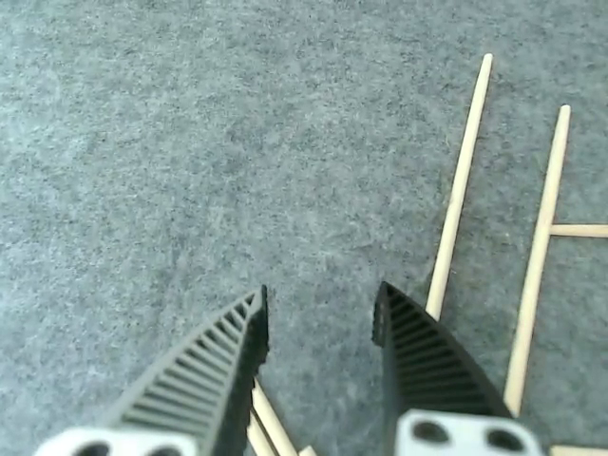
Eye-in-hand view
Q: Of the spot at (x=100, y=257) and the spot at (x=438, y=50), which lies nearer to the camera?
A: spot at (x=100, y=257)
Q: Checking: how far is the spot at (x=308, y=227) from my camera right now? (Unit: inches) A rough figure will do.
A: 8
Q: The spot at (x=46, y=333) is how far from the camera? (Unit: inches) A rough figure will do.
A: 7
